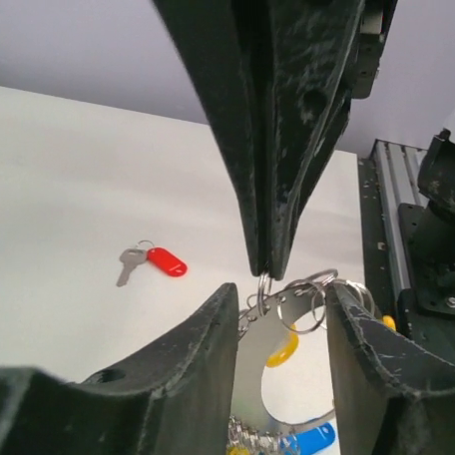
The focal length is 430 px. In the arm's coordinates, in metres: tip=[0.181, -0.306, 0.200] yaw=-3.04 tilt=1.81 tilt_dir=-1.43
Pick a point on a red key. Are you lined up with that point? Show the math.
Red key: pixel (159, 256)
Where the gripper would land if lowered straight down: (269, 361)
Error right in the picture ≈ -0.100 m
Error up in the picture ≈ 0.228 m
Picture right, in the arm's axes = (cos(yaw), sin(yaw)) = (cos(-3.04), sin(-3.04)) = (-0.995, -0.101)
Picture up, in the arm's axes = (-sin(yaw), cos(yaw)) = (0.101, -0.995)
Move = error right × picture right + error up × picture up = -0.100 × (-0.995, -0.101) + 0.228 × (0.101, -0.995) = (0.123, -0.217) m
New position = tip + move = (0.181, -0.306) + (0.123, -0.217) = (0.304, -0.523) m
Distance to move = √(0.123² + (-0.217)²) = 0.249 m
Lined up (within 0.02 m)? 0.249 ≥ 0.02, so no
